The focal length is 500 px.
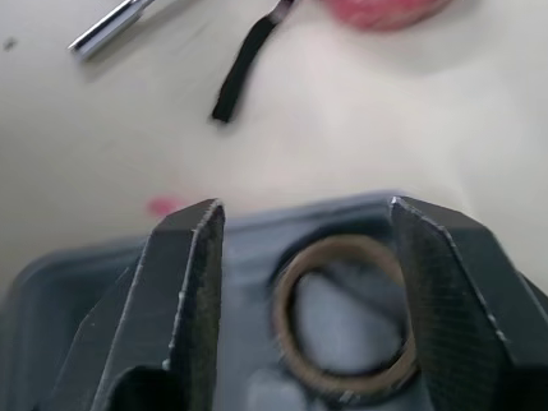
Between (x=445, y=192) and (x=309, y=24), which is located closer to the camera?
(x=445, y=192)

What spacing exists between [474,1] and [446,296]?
0.550 ft

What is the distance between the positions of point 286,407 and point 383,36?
14.0 cm

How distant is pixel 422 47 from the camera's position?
190 millimetres

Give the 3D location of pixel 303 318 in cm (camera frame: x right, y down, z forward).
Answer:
(0.8, 3.0, 13.6)

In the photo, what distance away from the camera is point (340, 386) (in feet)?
0.414

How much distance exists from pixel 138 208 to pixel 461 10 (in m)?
0.147

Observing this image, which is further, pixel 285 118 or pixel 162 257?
pixel 285 118

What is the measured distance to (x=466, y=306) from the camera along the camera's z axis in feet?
0.215

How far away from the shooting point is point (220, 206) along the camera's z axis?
9.1 cm

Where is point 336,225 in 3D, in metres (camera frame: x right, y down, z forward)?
(0.017, 0.005, 0.141)

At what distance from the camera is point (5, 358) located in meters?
0.131

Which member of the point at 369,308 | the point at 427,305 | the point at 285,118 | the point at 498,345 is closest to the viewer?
the point at 498,345

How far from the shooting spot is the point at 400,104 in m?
0.178

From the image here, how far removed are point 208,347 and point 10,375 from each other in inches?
3.34

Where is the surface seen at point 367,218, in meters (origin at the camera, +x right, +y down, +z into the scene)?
(0.026, 0.004, 0.140)

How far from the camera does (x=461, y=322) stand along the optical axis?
6.7 cm

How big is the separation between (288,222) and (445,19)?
11.4cm

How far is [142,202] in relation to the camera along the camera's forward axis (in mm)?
169

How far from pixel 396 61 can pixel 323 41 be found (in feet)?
0.098

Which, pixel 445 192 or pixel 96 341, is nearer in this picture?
pixel 96 341

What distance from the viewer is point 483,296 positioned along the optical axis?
2.49 inches

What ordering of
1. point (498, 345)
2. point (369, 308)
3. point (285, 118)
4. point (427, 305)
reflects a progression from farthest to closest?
point (285, 118) > point (369, 308) > point (427, 305) > point (498, 345)
